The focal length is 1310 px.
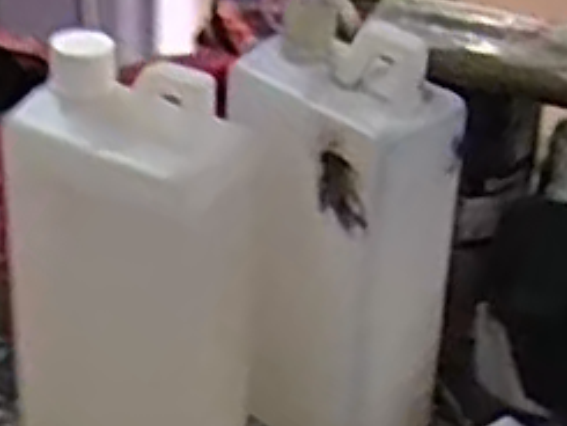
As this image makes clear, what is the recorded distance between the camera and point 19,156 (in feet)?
1.851

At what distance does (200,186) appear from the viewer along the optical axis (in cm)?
54.1

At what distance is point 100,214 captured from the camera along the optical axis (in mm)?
561

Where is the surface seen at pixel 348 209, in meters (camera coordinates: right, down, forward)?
(0.028, -0.002, 0.568)

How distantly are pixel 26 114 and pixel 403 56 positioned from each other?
0.529 feet

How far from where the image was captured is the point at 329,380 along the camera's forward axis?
638 millimetres

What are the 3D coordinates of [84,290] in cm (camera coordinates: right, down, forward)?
(-8.9, 3.5, 59.4)

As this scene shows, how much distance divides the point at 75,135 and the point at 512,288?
21.0 centimetres

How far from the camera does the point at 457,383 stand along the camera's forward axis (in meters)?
0.698

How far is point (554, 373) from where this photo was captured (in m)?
0.615

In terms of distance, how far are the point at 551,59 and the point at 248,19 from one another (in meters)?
0.179

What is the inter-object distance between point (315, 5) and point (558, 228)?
14.8 cm

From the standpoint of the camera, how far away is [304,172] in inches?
22.70

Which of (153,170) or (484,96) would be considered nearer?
(153,170)

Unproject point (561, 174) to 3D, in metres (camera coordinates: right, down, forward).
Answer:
(0.162, -0.022, 0.752)

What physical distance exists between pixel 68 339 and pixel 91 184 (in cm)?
9.6

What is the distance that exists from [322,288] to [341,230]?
41mm

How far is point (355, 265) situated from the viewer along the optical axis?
583mm

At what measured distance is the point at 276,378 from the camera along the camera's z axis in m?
0.649
